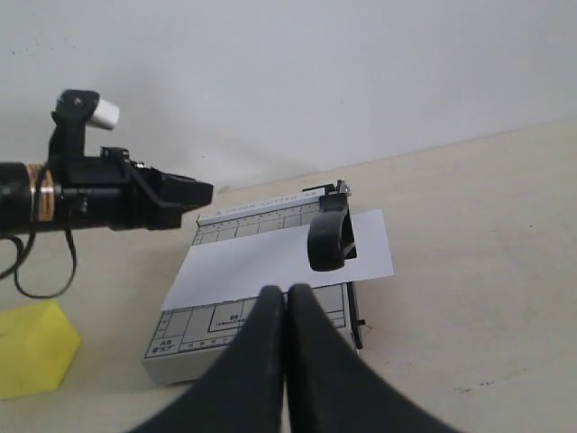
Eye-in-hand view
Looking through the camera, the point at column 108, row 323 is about 49 centimeters away.
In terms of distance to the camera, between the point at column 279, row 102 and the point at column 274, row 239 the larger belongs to the point at column 279, row 102.
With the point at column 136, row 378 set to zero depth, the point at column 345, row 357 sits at -33 centimeters.
